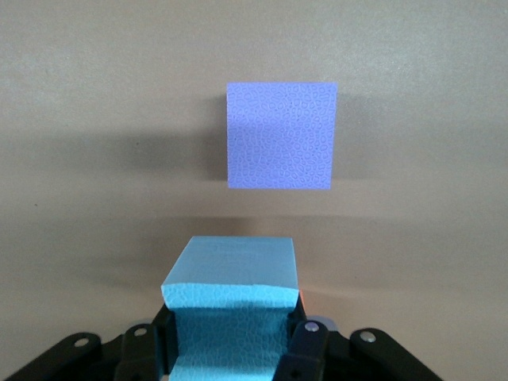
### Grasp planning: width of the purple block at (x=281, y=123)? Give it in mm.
About 56 mm

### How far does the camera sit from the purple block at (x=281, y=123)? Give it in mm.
About 162 mm

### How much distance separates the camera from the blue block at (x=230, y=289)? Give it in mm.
About 130 mm

